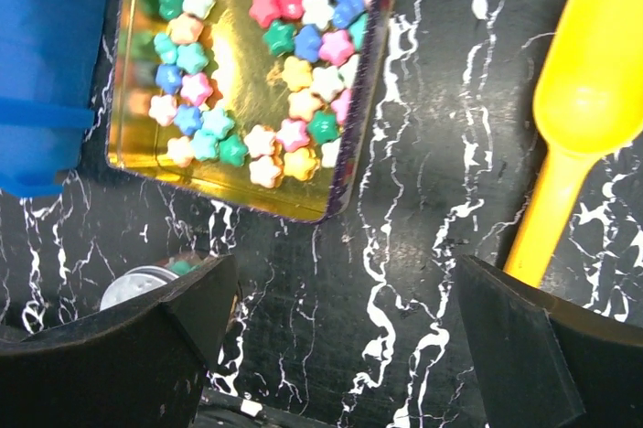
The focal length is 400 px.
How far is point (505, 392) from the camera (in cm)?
10.3
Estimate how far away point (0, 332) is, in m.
0.412
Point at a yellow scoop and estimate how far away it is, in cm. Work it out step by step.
Location: (625, 27)
Endpoints: (534, 97), (629, 142)
Size in pixels = √((629 - 534)² + (142 - 97)²) = 105 px
Physical size ≈ 5.6 cm
Distance from the camera = focal length · physical size / size in pixels = 400 · 5.6 / 105 = 21.3 cm
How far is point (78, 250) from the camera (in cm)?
37.0
